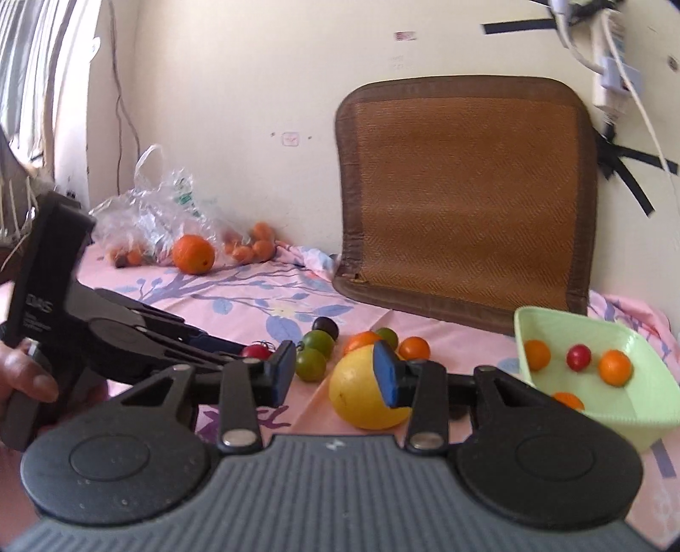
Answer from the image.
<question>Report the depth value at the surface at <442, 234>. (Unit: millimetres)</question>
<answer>Approx. 428 mm.</answer>
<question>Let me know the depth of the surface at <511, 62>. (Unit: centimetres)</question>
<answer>Approx. 31.2 cm.</answer>
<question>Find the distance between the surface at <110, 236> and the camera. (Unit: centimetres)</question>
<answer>Approx. 48.6 cm.</answer>
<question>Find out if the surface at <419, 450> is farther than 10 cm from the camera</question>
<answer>Nope.</answer>
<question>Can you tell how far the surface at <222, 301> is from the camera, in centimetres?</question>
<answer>Approx. 38.9 cm.</answer>
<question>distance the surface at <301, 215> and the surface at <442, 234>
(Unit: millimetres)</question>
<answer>Approx. 247 mm.</answer>
